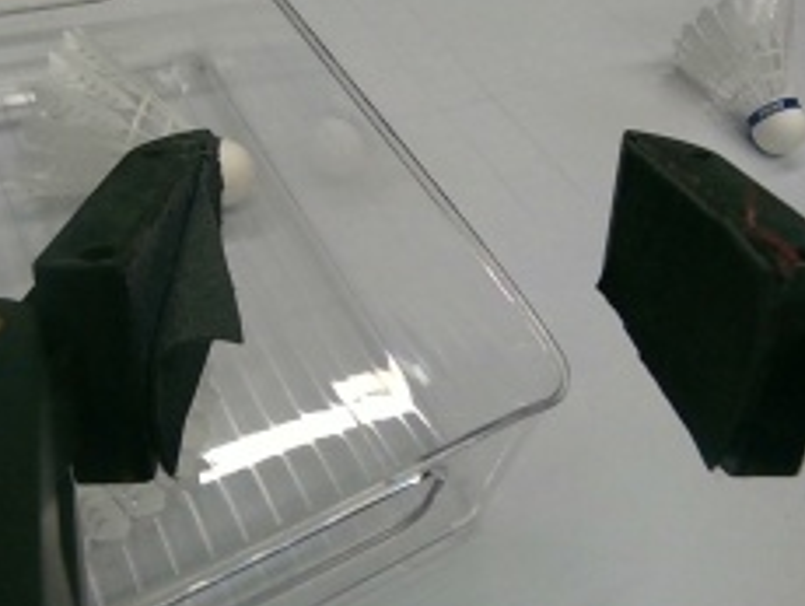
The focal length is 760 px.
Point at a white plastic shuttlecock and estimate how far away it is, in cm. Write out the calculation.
Pixel: (736, 36)
Endpoints: (693, 80), (787, 69)
Apparent size = sqrt((787 - 693)**2 + (80 - 69)**2) = 95 px
Actual size ~ 4.6 cm
Distance = focal length * actual size / apparent size = 760 * 4.6 / 95 = 36.8 cm
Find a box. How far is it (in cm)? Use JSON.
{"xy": [386, 383], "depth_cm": 26.3}
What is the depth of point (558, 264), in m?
0.31
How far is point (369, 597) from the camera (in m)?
0.22
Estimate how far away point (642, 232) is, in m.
0.10
